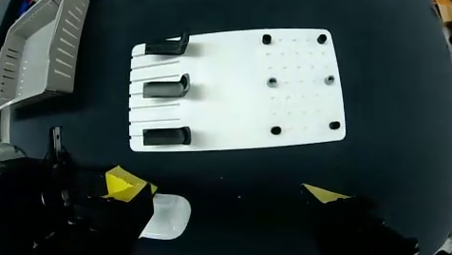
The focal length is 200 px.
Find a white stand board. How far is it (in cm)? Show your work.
Position in the image: (232, 107)
Edges: (231, 31), (238, 149)
Size in the image = sqrt((238 - 231)^2 + (149 - 31)^2) = 118 px
True size ≈ 15.9 cm
Depth = focal length * true size / size in the image = 200 * 15.9 / 118 = 26.9 cm
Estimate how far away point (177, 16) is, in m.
0.284
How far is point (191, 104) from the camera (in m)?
0.258
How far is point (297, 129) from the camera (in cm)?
24.2
